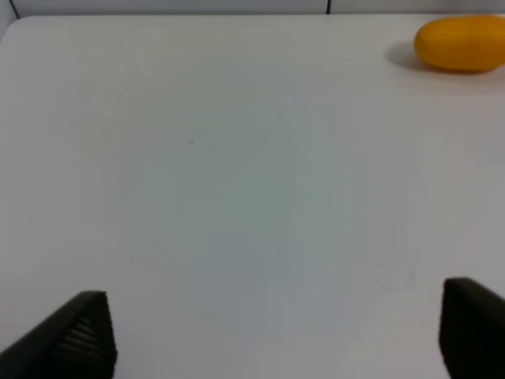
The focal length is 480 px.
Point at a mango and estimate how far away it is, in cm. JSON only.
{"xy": [465, 43], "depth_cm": 52.8}
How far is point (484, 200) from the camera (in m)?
0.443
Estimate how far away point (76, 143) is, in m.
0.485
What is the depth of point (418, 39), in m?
0.550
